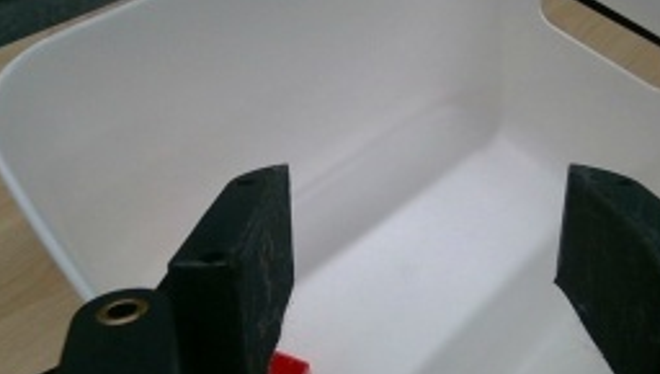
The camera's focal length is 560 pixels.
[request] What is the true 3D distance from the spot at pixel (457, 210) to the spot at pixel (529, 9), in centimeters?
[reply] around 11.8 centimeters
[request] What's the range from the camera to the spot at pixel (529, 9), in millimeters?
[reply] around 294 millimeters
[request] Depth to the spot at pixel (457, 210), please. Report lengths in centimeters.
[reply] around 31.8 centimeters
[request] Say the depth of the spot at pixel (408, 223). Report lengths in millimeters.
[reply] around 311 millimeters
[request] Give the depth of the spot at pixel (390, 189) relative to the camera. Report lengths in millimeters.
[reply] around 322 millimeters
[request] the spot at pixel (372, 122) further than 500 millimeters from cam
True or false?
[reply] false
